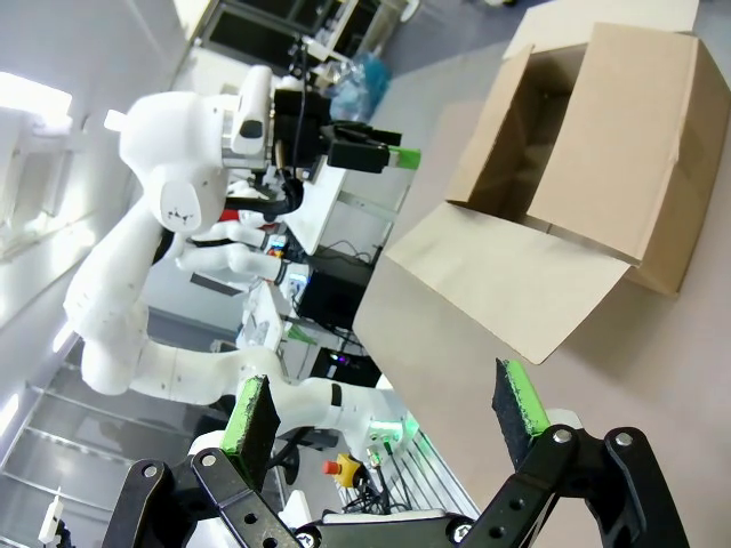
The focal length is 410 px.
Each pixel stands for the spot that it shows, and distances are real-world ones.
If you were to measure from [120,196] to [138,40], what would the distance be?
1.92 metres

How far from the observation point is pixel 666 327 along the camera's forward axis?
1.156ft

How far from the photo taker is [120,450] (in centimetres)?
302.2

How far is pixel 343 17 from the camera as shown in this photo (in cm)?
395.8

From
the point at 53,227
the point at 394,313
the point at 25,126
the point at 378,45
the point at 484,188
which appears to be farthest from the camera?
the point at 378,45

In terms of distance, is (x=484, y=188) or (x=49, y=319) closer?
(x=484, y=188)

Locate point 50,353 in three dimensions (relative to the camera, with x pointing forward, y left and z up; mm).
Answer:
(3116, 2975, -675)

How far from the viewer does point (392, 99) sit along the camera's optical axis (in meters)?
3.60

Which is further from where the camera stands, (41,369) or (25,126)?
(41,369)

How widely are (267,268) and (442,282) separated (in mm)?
1499

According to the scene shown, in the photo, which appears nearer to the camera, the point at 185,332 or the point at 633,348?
the point at 633,348

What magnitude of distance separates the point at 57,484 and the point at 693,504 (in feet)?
12.36

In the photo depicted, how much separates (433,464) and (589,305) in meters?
0.59

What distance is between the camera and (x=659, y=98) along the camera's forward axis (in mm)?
290

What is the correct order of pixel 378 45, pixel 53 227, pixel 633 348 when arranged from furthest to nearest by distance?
pixel 378 45
pixel 53 227
pixel 633 348

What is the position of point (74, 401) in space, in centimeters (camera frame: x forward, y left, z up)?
(307.1, 267.0, -109.5)

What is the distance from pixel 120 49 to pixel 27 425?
10.520 feet

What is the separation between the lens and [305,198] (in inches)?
82.64

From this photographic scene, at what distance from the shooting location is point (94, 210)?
137.46 inches

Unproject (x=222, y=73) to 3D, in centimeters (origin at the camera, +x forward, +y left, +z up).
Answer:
(445.6, 175.4, 253.3)

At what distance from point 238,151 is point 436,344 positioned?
1.497ft

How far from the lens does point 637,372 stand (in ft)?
1.21

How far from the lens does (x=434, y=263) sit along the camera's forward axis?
1.722 feet
